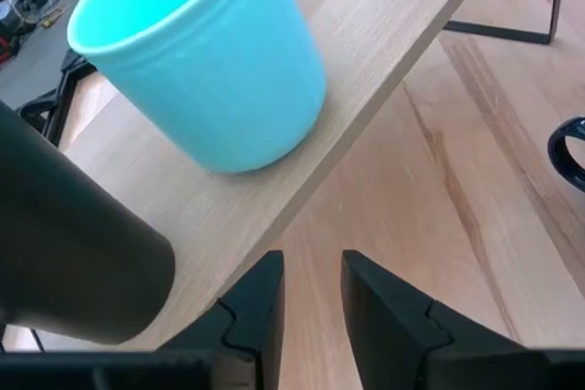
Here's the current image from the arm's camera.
If a hook dragged the thin dark bracket at pixel x=462, y=26 horizontally until it reached the nearer side edge of the picture, would it move right or left?
right
Compared with the cyan mug at pixel x=195, y=41, does the thin dark bracket at pixel x=462, y=26 need the focus ring turned more toward infinity?
yes
Would the cyan mug at pixel x=195, y=41 sit on the right once the photo is rotated through 180 degrees?
yes
If someone behind the camera can't find the cyan mug at pixel x=195, y=41, should I say check to the left or right of the thin dark bracket at pixel x=462, y=26?
left
